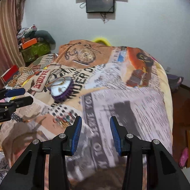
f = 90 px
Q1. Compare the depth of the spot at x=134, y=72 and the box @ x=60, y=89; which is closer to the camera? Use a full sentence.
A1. Comparing the spot at x=134, y=72 and the box @ x=60, y=89, the smaller distance from the camera belongs to the box @ x=60, y=89.

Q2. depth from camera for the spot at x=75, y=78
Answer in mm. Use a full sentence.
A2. From the viewpoint of this photo, the spot at x=75, y=78 is 357 millimeters away.

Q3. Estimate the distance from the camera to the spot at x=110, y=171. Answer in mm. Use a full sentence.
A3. The depth of the spot at x=110, y=171 is 117 millimeters.

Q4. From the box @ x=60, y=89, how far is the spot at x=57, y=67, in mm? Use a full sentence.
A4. A straight line from the box @ x=60, y=89 to the spot at x=57, y=67 would be 313 millimeters long.

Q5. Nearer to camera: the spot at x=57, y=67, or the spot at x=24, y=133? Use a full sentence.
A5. Between the spot at x=24, y=133 and the spot at x=57, y=67, the nearer to the camera turns out to be the spot at x=24, y=133.

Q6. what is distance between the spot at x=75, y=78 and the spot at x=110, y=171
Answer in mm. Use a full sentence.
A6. From the spot at x=75, y=78 to the spot at x=110, y=171 it is 332 millimeters.

